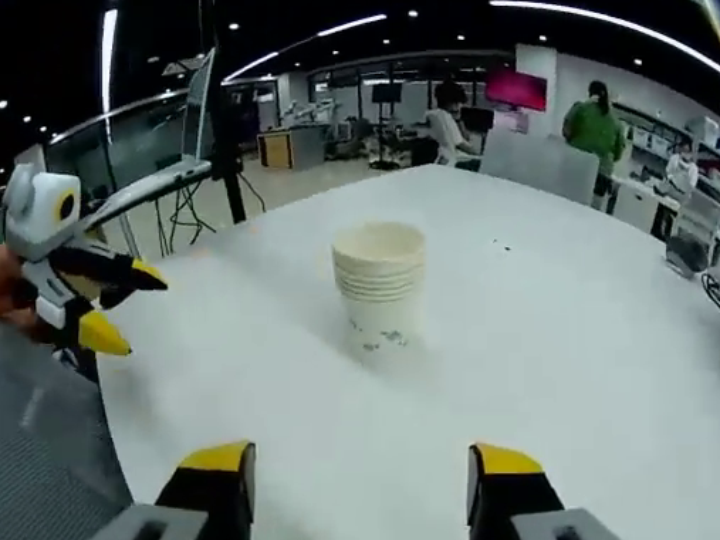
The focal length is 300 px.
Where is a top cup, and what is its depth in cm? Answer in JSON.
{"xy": [378, 249], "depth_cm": 21.7}
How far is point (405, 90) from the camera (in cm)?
418.3
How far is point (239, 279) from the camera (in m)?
0.420
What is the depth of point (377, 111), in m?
4.411
